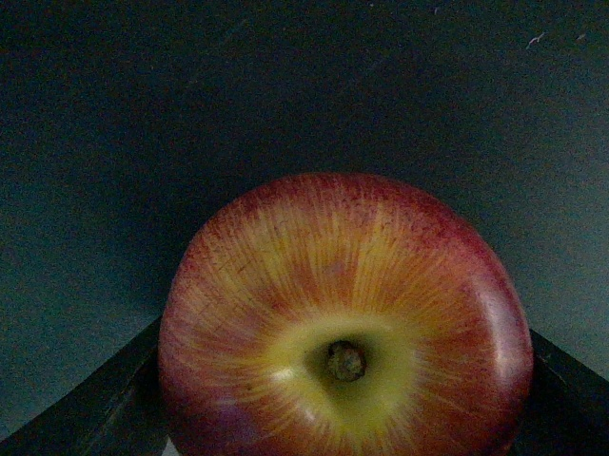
camera-to-pixel (100, 292) minus camera-to-pixel (271, 288)? 5.1 cm
I want to know how far pixel (510, 410) is from pixel (410, 266). 3.1 cm
In this image, is pixel (475, 397) over 3.5 cm away from the camera? Answer yes or no. Yes
Can you estimate how far pixel (427, 201) is from pixel (242, 413)? 5.0 cm
Give me the range from the camera to pixel (410, 266). 6.5 cm
Could you estimate how far pixel (427, 201) is from the camera? 7.1 cm
